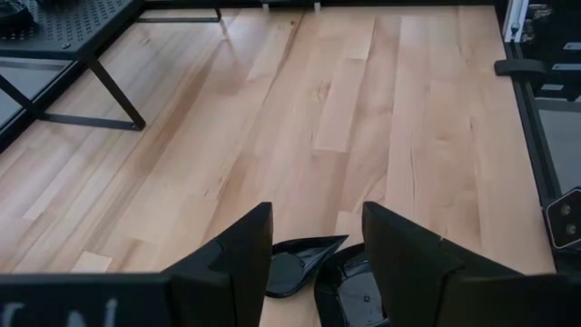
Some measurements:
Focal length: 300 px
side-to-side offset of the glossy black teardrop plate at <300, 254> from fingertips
0.4 centimetres left, more or less.

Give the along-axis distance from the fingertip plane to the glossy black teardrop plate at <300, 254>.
14.5 centimetres from the fingertips.

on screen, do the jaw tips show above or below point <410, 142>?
The jaw tips appear below point <410, 142> in the image.

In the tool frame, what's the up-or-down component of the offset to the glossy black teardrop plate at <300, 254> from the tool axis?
You need 12.4 centimetres down.

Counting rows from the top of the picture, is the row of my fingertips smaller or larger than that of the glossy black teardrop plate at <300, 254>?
The row number is smaller for the fingertips.

